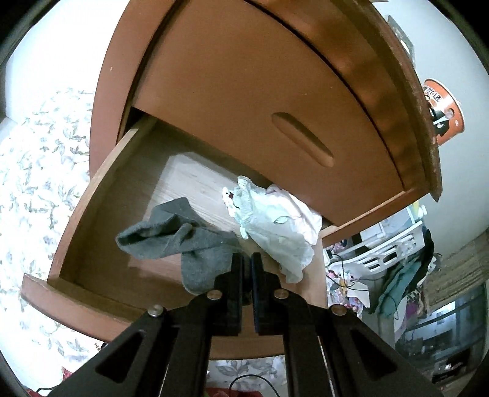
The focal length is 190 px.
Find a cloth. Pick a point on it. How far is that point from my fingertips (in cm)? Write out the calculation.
Where the fingertips would meet: pixel (243, 258), depth ~ 13.1 cm
Cloth: pixel (282, 225), depth ~ 27.0 cm
Ahead = object depth - fingertip depth = 27.0 - 13.1 = 13.9 cm
Right of the fingertips ~ 5.7 cm
Down from the fingertips ~ -1.2 cm
Distance = sqrt(ahead**2 + right**2 + down**2) = sqrt(13.9**2 + 5.7**2 + (-1.2)**2) = 15.1 cm
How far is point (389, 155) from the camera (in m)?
0.180
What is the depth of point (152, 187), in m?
0.239
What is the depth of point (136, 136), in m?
0.197
